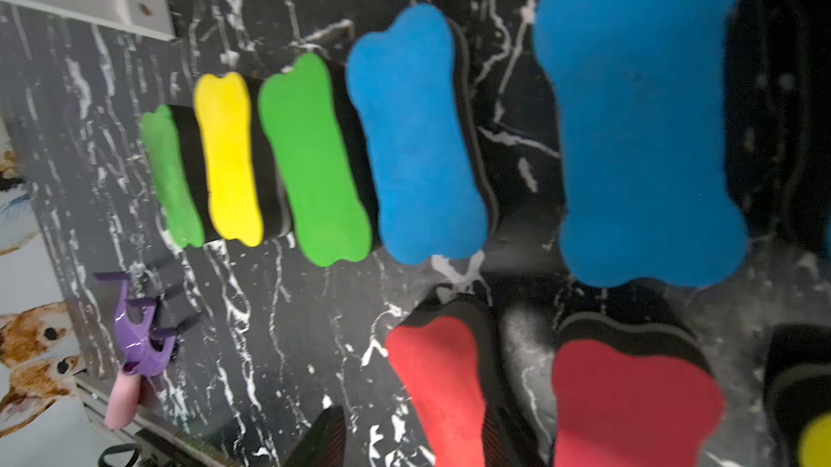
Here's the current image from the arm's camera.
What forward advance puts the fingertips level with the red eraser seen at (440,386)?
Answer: Approx. 2cm.
